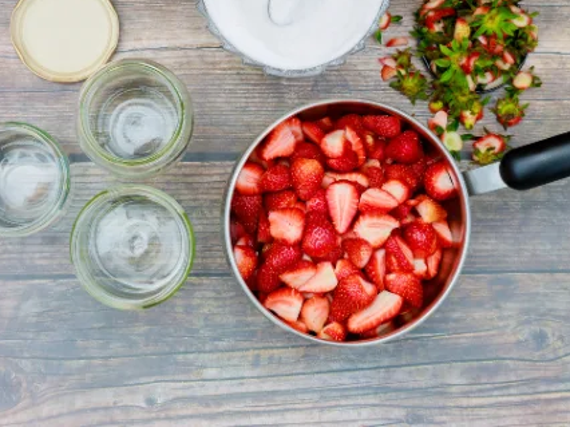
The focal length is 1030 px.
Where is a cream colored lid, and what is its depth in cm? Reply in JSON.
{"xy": [64, 28], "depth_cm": 70.3}
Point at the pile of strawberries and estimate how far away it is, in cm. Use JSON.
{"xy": [343, 224], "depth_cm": 65.5}
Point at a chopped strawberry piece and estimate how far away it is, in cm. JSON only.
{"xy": [375, 313], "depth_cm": 64.3}
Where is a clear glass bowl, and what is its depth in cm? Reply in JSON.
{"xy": [242, 55], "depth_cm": 67.0}
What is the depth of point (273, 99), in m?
0.71
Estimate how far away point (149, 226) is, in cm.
68.7
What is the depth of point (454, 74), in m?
0.69
